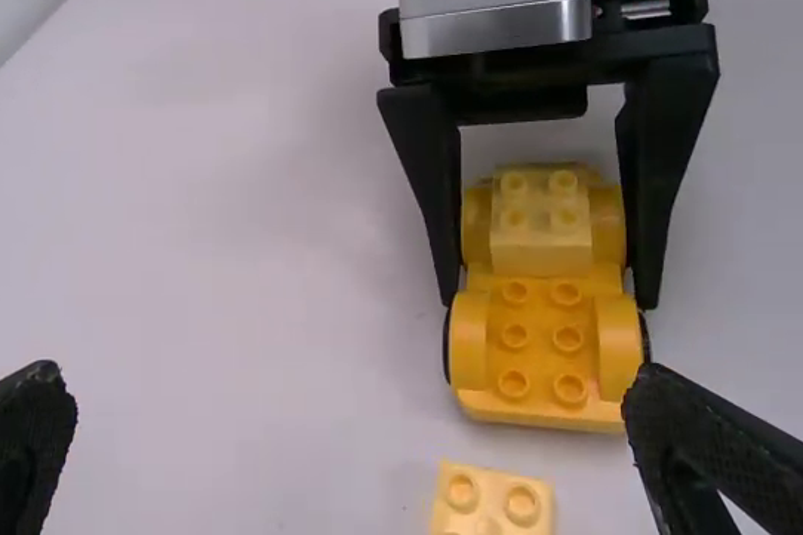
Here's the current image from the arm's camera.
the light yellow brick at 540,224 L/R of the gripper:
right
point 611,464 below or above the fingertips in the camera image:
below
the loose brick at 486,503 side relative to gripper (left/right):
right
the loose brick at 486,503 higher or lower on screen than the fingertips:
lower
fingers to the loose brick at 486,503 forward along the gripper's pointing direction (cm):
3.4
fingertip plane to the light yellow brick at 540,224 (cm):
9.6
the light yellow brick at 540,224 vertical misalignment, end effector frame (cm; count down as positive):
2.4
